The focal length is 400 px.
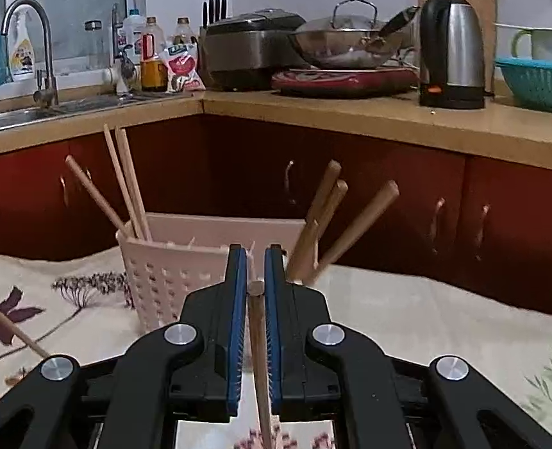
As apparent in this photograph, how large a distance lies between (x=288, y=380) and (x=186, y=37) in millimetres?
1405

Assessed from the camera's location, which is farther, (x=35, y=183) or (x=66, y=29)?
(x=66, y=29)

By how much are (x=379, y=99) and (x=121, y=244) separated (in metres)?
0.682

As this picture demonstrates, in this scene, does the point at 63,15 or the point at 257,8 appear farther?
the point at 257,8

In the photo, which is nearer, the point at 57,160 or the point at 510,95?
the point at 57,160

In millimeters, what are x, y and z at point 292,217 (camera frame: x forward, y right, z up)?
(915, 37, 15)

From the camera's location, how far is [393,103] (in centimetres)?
78.2

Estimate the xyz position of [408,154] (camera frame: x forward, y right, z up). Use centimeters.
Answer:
(63.8, 22.5, 11.3)

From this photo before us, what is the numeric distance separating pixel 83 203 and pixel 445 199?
783mm

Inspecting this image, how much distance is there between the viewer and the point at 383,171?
68.7 centimetres

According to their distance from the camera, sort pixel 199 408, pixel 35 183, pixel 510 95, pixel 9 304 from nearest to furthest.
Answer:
pixel 199 408 → pixel 9 304 → pixel 35 183 → pixel 510 95

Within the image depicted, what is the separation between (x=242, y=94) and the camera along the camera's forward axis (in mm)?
1031

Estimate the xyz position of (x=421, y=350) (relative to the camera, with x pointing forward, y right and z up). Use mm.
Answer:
(404, 160, -144)

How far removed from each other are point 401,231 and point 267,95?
0.504 meters

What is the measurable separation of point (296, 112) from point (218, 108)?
0.922ft

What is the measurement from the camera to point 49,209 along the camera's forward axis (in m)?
0.810

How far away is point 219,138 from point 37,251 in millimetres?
556

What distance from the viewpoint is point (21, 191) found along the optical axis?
0.751 meters

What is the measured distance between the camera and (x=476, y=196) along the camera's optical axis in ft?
1.883

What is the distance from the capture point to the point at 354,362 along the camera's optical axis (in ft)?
0.242

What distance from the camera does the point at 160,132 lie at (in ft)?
3.194

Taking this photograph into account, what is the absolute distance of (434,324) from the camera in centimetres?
44.9

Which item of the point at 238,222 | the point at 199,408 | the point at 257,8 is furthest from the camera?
the point at 257,8
